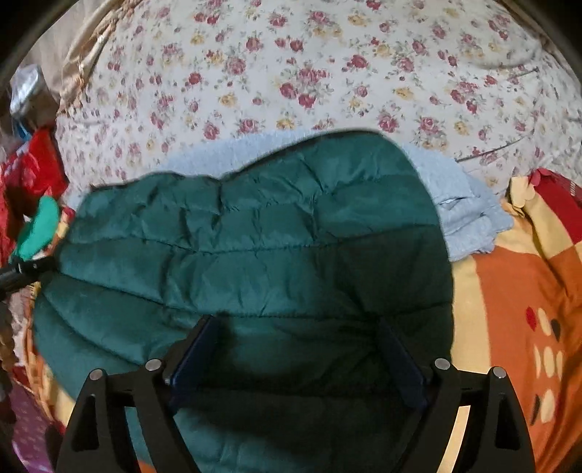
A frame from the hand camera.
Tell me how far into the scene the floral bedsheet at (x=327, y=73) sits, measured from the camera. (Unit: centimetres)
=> Approx. 23.2 cm.
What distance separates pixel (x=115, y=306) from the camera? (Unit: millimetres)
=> Approx. 118 mm.
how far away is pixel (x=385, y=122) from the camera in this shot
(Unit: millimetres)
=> Approx. 245 mm.
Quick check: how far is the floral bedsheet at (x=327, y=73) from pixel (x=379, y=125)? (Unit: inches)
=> Approx. 4.2 in.
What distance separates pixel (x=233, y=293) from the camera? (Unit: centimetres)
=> Approx. 11.9 cm.
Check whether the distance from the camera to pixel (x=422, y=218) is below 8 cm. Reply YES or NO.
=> NO.
